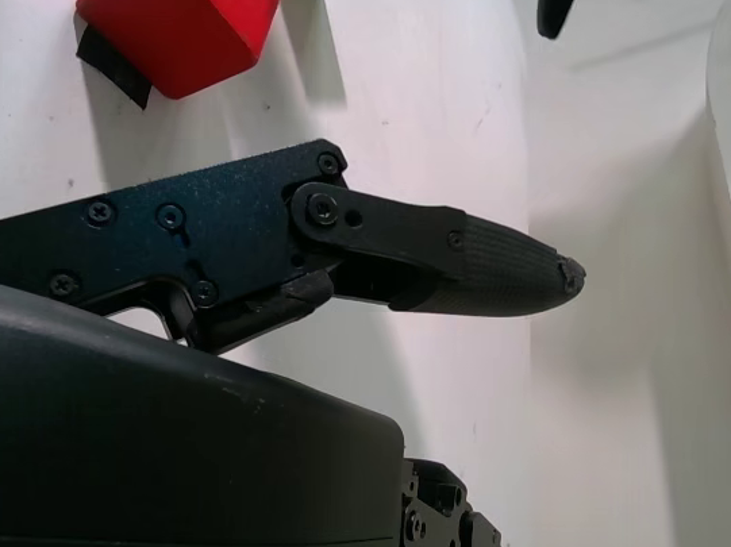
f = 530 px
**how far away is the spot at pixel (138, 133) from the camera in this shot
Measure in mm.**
About 191 mm.

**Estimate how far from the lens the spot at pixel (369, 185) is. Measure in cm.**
About 31.2 cm.

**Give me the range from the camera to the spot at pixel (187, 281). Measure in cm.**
About 7.9 cm.

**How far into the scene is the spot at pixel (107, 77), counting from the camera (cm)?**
About 18.3 cm.

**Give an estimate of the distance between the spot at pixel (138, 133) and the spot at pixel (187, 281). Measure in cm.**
About 13.4 cm.

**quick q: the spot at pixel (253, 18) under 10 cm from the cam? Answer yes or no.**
No.

